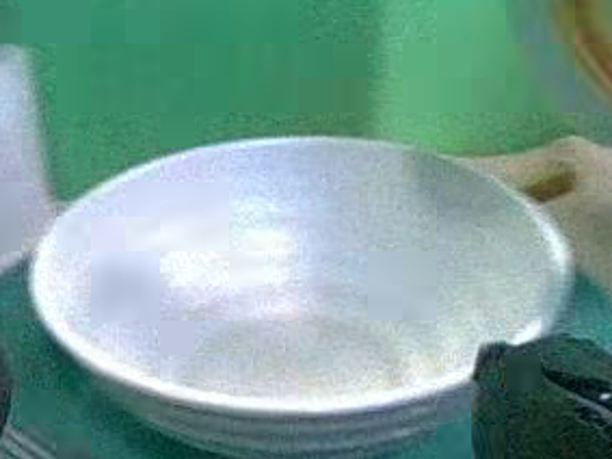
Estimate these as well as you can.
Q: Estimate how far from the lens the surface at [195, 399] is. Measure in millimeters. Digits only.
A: 209
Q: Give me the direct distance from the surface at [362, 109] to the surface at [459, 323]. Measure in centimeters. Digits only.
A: 20.8
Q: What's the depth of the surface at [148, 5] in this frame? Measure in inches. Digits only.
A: 16.6
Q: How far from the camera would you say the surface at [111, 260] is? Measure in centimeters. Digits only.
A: 29.9
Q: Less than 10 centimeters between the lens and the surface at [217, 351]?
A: no
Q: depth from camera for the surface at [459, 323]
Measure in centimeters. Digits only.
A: 28.5
